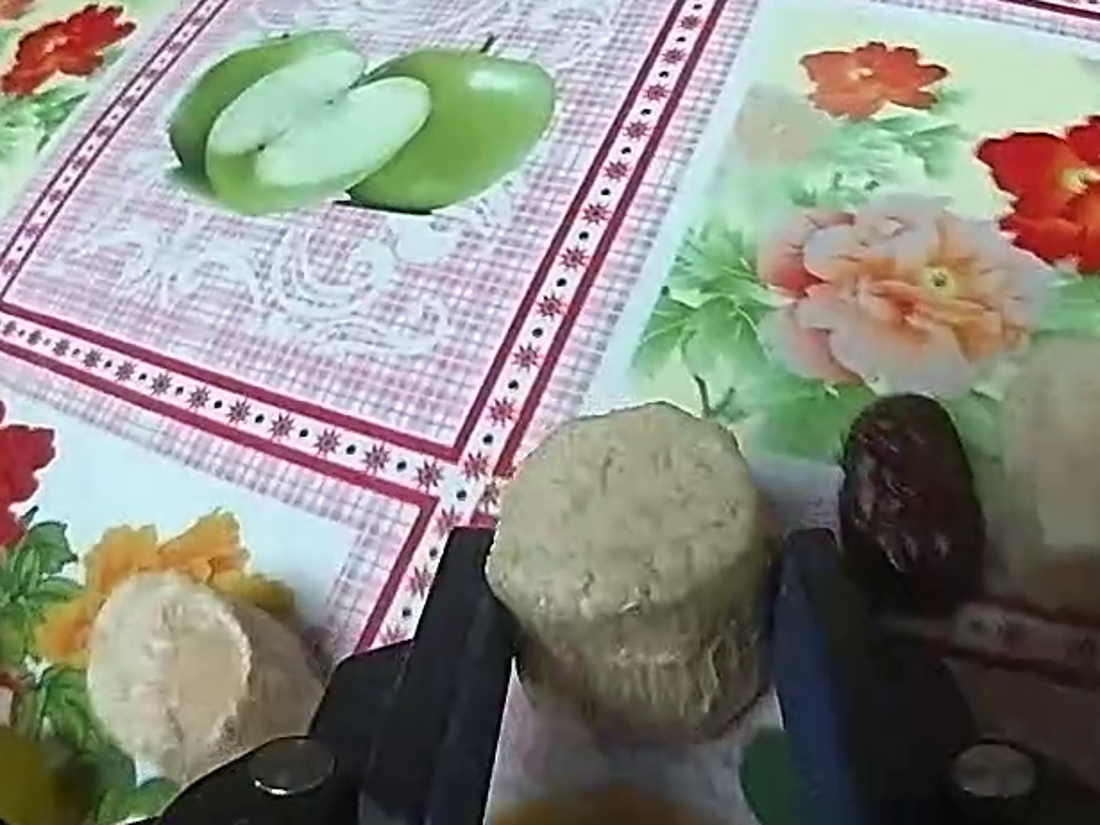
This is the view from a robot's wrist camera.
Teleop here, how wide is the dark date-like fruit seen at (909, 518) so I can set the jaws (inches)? 0.7
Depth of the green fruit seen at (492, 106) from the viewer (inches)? 7.9
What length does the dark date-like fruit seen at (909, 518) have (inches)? 1.0
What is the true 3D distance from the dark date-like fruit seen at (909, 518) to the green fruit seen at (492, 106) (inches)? 4.4
